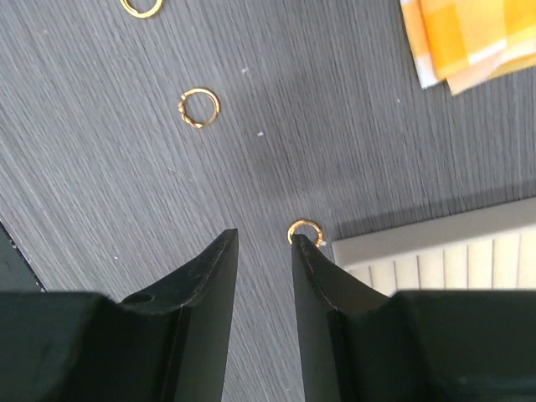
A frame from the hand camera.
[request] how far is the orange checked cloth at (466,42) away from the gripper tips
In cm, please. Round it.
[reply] Close to 14 cm.
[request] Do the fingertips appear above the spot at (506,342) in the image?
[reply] Yes.
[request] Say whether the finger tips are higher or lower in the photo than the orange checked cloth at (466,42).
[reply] In the photo, the finger tips appear lower than the orange checked cloth at (466,42).
